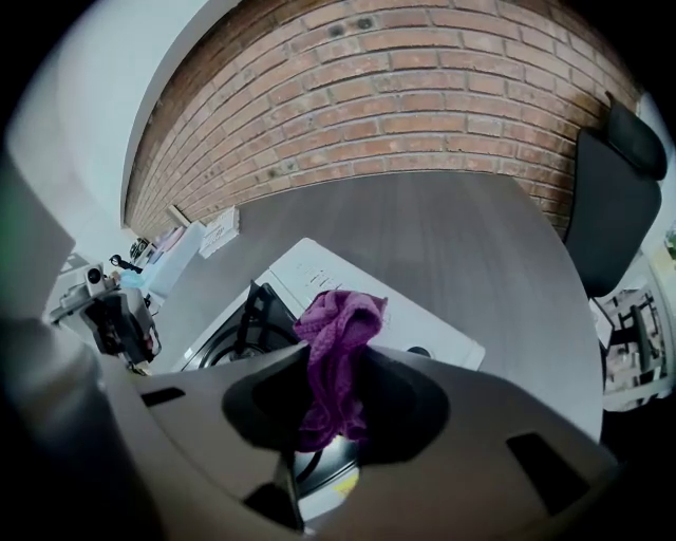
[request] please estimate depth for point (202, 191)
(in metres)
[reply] Depth: 0.716 m.
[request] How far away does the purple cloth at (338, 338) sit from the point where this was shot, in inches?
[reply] The camera is 3.2 in from the purple cloth at (338, 338).
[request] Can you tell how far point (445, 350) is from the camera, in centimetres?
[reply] Roughly 10.6 cm from the viewpoint.
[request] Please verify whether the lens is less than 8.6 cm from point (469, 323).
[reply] Nope
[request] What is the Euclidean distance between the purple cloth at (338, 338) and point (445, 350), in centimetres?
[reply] Estimated: 9.5 cm.
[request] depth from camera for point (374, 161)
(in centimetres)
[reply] It's 44.9 cm away.
